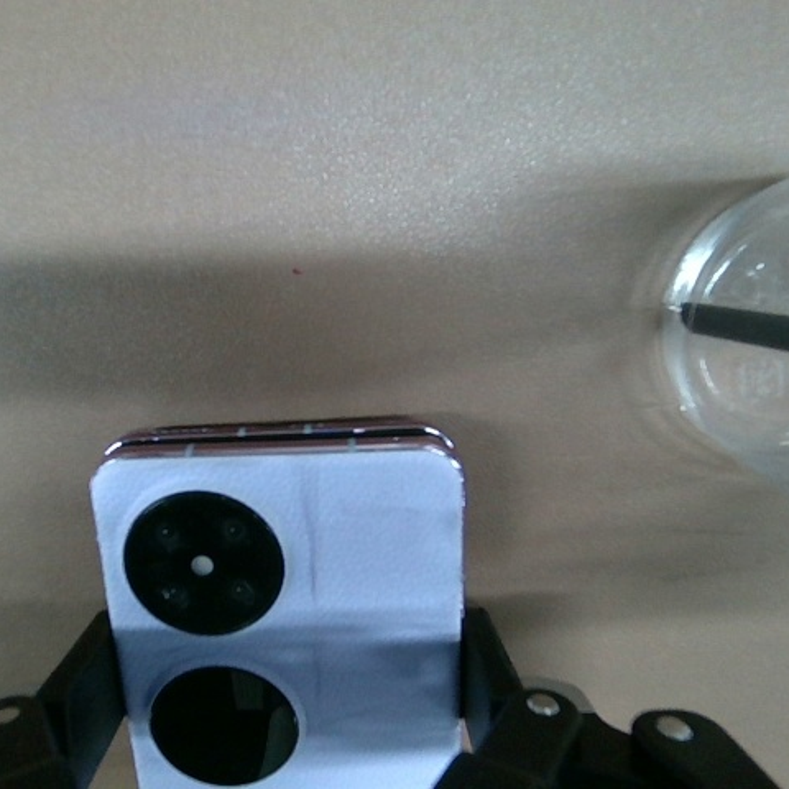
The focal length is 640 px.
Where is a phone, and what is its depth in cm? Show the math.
Pixel: (283, 558)
Edge pixels: (111, 614), (462, 599)
Size in pixels = √((462 - 111)² + (614 - 599)²) = 351 px
True size ≈ 7.2 cm
Depth = focal length × true size / size in pixels = 640 × 7.2 / 351 = 13.1 cm
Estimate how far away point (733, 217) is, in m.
0.129
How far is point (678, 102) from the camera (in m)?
0.126
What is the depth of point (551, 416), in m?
0.140
